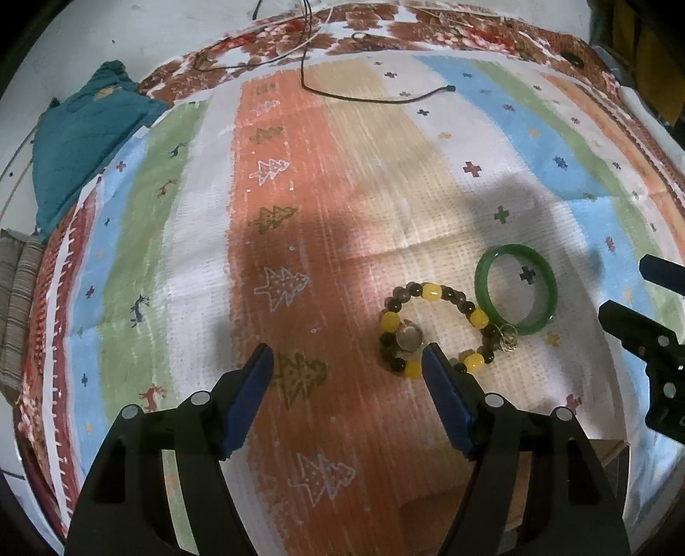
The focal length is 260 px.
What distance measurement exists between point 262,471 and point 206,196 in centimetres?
25.0

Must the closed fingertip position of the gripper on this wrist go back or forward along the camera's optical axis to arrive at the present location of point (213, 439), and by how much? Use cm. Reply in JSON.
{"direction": "back", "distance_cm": 7.1}

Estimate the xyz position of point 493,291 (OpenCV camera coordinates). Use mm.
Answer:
(109, 7, 174)

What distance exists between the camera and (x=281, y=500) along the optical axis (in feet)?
0.399

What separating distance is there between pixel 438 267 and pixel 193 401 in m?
0.173

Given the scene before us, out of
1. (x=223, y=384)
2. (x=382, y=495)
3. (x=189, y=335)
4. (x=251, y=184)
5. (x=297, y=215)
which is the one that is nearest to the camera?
(x=223, y=384)

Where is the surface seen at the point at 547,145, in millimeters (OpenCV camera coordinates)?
(257, -175, 230)

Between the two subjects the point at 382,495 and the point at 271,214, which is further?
the point at 271,214

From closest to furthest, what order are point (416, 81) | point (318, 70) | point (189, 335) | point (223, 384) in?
point (223, 384)
point (189, 335)
point (416, 81)
point (318, 70)

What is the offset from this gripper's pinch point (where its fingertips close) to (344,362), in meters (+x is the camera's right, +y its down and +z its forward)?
(-0.001, 0.017, 0.033)

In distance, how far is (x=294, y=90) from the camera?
0.304 metres

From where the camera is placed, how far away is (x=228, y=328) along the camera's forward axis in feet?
0.580

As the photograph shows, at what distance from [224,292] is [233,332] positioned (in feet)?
0.111

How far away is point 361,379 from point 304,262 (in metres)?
0.094

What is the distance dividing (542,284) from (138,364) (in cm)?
35.2

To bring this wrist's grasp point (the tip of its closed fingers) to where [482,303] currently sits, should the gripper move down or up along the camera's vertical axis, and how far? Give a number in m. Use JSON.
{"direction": "up", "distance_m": 0.019}

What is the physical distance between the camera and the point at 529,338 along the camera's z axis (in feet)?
0.515

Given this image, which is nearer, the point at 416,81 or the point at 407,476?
the point at 407,476

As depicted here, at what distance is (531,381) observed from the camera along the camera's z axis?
0.475ft

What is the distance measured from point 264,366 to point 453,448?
0.129 m

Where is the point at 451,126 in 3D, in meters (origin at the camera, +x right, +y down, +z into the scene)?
(0.120, -0.178, 0.247)

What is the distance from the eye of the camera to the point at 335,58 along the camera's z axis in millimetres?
352

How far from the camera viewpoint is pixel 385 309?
0.580 feet

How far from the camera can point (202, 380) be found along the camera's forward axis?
16.2 centimetres

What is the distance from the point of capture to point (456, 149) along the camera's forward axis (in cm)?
23.0

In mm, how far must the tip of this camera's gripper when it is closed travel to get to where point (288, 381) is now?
56

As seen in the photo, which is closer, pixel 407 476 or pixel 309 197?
pixel 407 476
